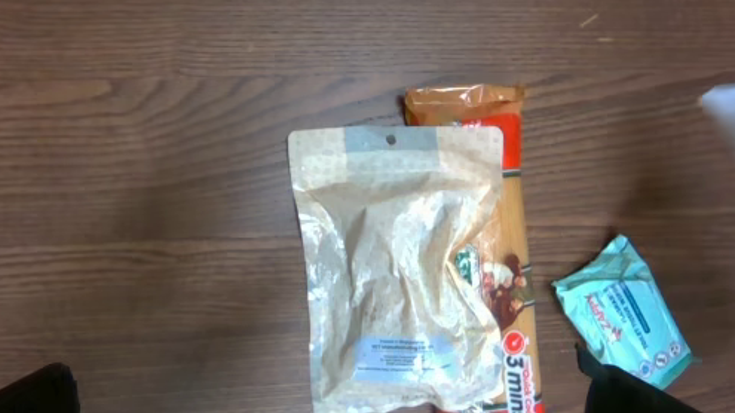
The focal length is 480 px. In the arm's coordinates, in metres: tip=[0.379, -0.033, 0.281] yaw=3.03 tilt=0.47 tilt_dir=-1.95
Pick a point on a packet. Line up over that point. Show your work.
Packet: at (397, 187)
Going straight down, the gripper lands at: (274, 260)
Gap right in the image ≈ 0.088 m
Gap up in the image ≈ 0.056 m
Image right, in the arm's axes = (cos(yaw), sin(yaw)) = (cos(3.03), sin(3.03)) = (-0.994, 0.111)
Image up, in the arm's axes = (-sin(yaw), cos(yaw)) = (-0.111, -0.994)
Move = gap right · image right + gap up · image up = 0.088 · (-0.994, 0.111) + 0.056 · (-0.111, -0.994) = (-0.094, -0.046) m
New position = tip + move = (0.379, -0.033) + (-0.094, -0.046) = (0.285, -0.079) m
Distance to move = √((-0.094)² + (-0.046)²) = 0.105 m
Lined up before moving (within 0.02 m)? 0.105 ≥ 0.02, so no
